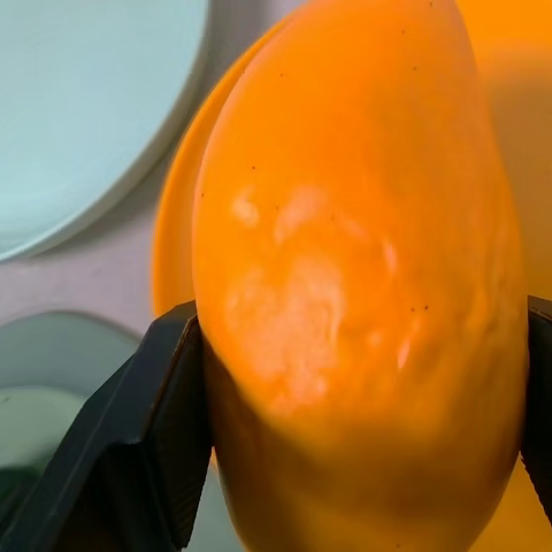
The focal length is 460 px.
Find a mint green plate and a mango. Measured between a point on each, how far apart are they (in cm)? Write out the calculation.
Mint green plate: pixel (23, 380), depth ≈ 17.0 cm
Mango: pixel (360, 278), depth ≈ 6.0 cm
Gap in the image plane ≈ 12.2 cm
Depth gap = 17.0 − 6.0 = 11.0 cm
Straight-line distance = √(gap in the image plane² + depth gap²) = √(12.2² + 11.0²) = 16.4 cm
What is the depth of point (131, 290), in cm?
16.7
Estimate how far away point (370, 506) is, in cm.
6.4
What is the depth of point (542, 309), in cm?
7.8
